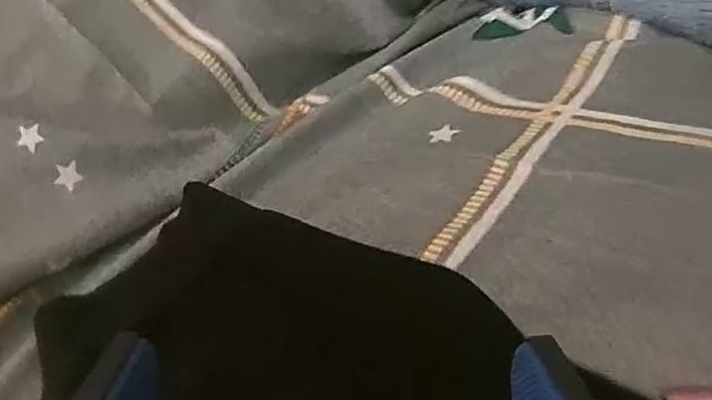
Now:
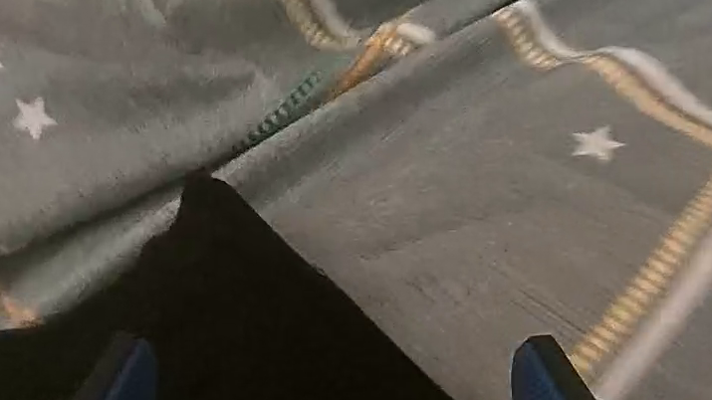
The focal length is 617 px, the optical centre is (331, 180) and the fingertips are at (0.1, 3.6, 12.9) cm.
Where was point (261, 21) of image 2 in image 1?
[216, 103]
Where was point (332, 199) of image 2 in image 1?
[277, 198]
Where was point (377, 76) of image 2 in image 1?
[297, 123]
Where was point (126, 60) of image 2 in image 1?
[129, 133]
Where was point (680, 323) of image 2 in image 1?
[506, 203]
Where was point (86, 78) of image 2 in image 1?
[104, 145]
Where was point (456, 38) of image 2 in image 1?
[345, 94]
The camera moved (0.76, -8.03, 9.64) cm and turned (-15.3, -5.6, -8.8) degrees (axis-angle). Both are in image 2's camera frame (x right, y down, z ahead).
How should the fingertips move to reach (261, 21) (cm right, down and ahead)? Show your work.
In image 1: (216, 103)
Lens distortion: small
Without the rotation = (216, 103) rotated by (15.3, 5.6, 8.8) degrees = (298, -85)
Shift in y = -85 - 21 = -106 px
Pixels from centre = -85 - 180 = -265 px
Depth = (focal length * move down - pixels from centre * move ahead) / shift = (617 * (-8.03) - (-265) * 9.64) / (-106) = (-4954.51 - (-2554.6)) / (-106) = -2399.91 / (-106) = 22.6 cm
Right of the camera ~ -2.6 cm
Down from the camera ~ -6.0 cm
From the fingertips = (right, down, depth) - fingertips = (-2.6, -6.0, 22.6) - (0.1, 3.6, 12.9) = (-2.7, -9.6, 9.7) cm
Between the fingers? no
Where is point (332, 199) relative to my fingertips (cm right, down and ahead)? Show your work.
In image 1: (277, 198)
Lens distortion: small
Without the rotation = (277, 198) rotated by (15.3, 5.6, 8.8) degrees = (348, 27)
Shift in y = 27 - 199 = -172 px
Pixels from centre = 27 - 180 = -153 px
Depth = (focal length * move down - pixels from centre * move ahead) / shift = (617 * (-8.03) - (-153) * 9.64) / (-172) = (-4954.51 - (-1474.92)) / (-172) = -3479.59 / (-172) = 20.2 cm
Right of the camera = (x - centre x) * depth / focal length = (332 - 331) * 20.2 / 617 = 0.0 cm
Down from the camera = (y - centre y) * depth / focal length = (199 - 180) * 20.2 / 617 = 0.6 cm
From the fingertips = (right, down, depth) - fingertips = (0.0, 0.6, 20.2) - (0.1, 3.6, 12.9) = (-0.1, -3.0, 7.3) cm
Between the fingers? no
